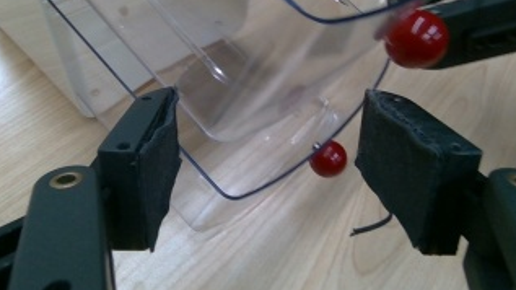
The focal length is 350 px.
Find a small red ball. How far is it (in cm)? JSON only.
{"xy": [329, 158], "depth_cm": 15.4}
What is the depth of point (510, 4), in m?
0.118
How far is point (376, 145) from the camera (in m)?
0.092
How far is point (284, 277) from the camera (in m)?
0.156
